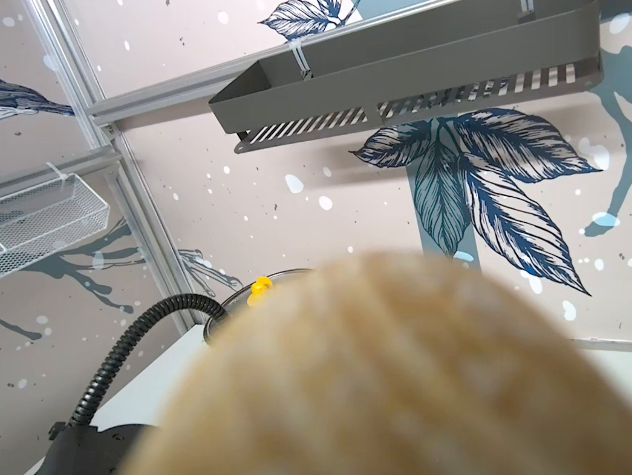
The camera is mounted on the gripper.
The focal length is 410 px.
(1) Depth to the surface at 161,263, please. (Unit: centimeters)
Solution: Approx. 91.0cm.
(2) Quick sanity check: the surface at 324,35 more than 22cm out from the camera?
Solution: Yes.
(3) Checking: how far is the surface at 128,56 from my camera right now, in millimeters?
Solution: Approx. 741mm.
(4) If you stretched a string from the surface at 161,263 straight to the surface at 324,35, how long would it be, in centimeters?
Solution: Approx. 58.4cm.
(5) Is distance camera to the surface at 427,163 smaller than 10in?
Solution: No.
